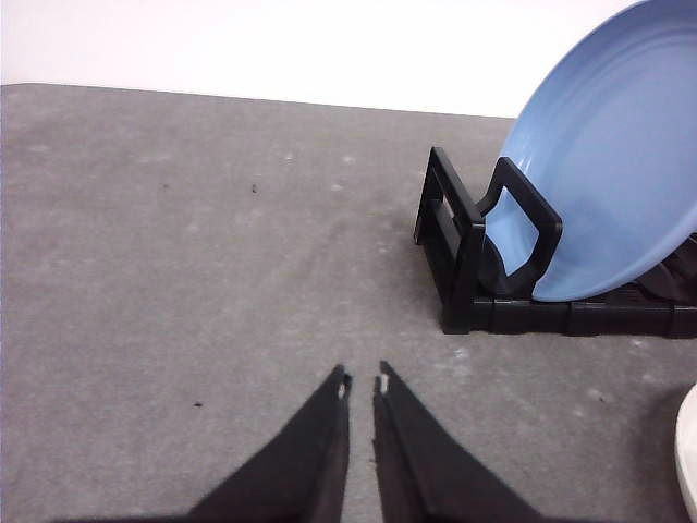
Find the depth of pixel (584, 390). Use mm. Depth: 287 millimeters.
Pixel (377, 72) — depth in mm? Close to 687 millimeters.
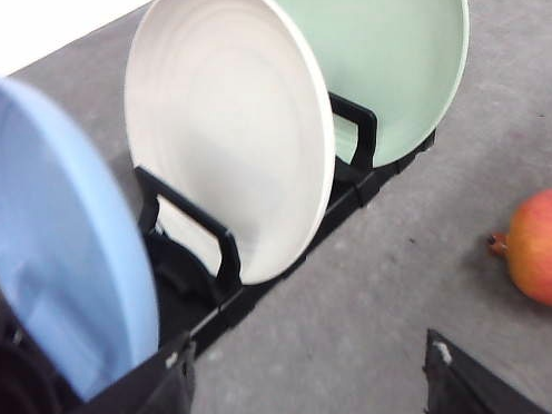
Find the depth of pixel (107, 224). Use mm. Depth: 220 millimeters.
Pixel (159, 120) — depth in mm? Close to 410 millimeters.
